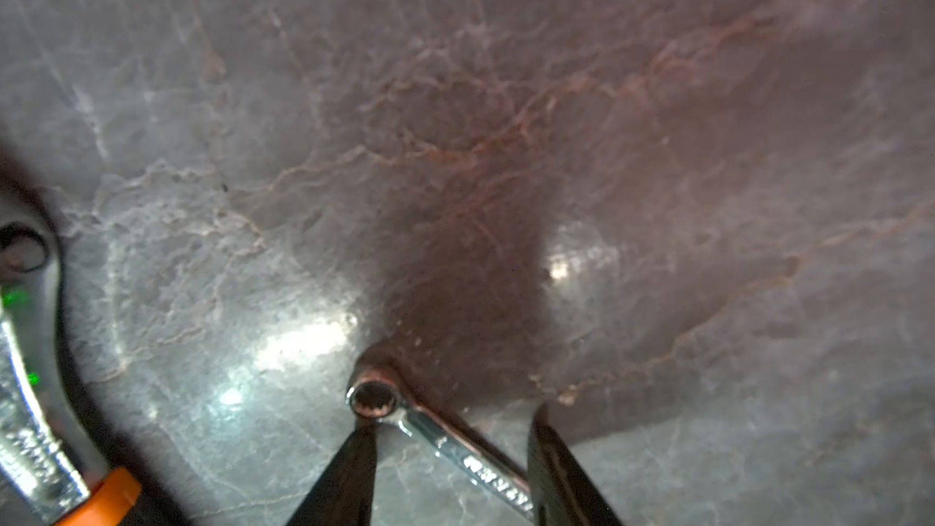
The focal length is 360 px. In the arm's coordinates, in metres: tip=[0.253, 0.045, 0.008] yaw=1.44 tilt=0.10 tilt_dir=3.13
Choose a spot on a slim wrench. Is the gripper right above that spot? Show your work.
Slim wrench: at (380, 399)
Spot straight below the gripper: (450, 448)
Error right in the image ≈ -0.017 m
Error up in the image ≈ 0.017 m
Image right, in the arm's axes = (cos(yaw), sin(yaw)) = (cos(1.44), sin(1.44)) = (0.130, 0.991)
Image up, in the arm's axes = (-sin(yaw), cos(yaw)) = (-0.991, 0.130)
Move = error right · image right + error up · image up = -0.017 · (0.130, 0.991) + 0.017 · (-0.991, 0.130) = (-0.019, -0.015) m
Target = tip + move = (0.253, 0.045) + (-0.019, -0.015) = (0.234, 0.030) m
Distance to move = √((-0.019)² + (-0.015)²) = 0.024 m
Lined up (within 0.02 m)? 0.024 ≥ 0.02, so no
